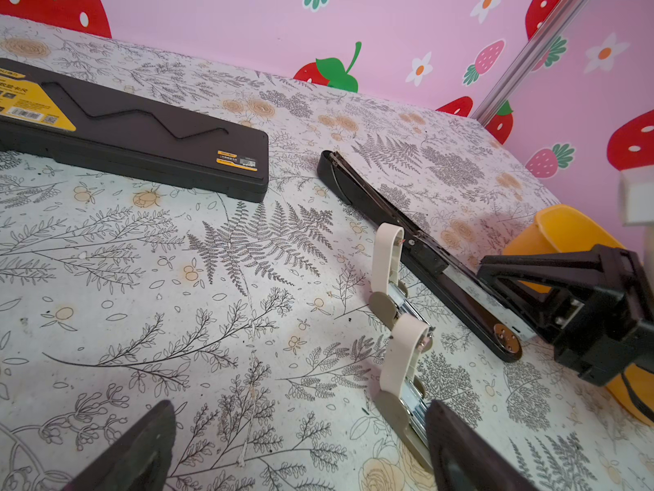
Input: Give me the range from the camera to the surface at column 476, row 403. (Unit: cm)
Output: 24.1 centimetres
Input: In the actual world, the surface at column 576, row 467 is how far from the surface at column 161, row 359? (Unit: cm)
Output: 34.4 centimetres
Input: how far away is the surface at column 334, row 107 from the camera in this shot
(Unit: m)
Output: 0.486 metres
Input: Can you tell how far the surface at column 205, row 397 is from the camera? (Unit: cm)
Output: 16.3 centimetres
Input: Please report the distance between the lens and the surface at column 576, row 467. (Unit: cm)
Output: 24.5 centimetres
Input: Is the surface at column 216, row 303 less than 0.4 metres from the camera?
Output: Yep
